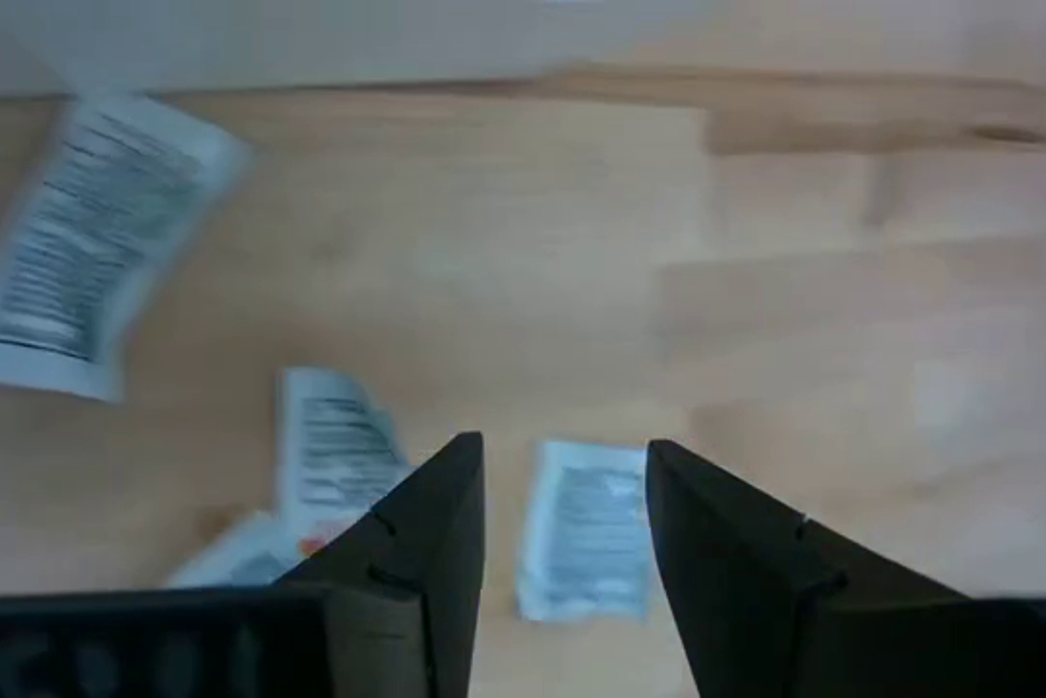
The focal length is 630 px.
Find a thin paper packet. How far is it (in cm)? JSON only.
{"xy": [138, 167], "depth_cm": 11.8}
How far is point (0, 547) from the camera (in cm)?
12.0
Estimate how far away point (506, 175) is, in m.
0.16
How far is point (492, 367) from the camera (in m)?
0.16
